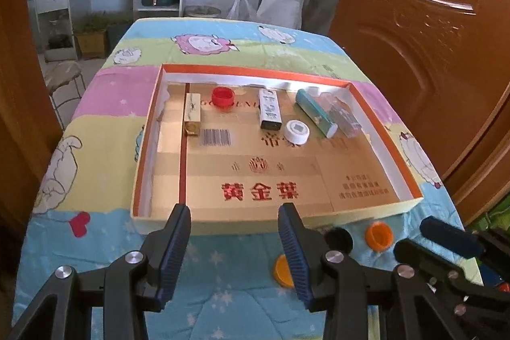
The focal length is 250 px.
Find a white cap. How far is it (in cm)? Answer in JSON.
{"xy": [296, 131], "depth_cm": 28.4}
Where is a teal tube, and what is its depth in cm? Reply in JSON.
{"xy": [315, 112], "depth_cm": 31.6}
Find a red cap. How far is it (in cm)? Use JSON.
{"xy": [222, 97], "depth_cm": 33.3}
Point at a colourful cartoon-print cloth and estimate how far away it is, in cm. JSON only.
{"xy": [105, 146], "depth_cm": 24.4}
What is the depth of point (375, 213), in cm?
21.6
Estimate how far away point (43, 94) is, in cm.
20.5
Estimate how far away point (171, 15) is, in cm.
151.3
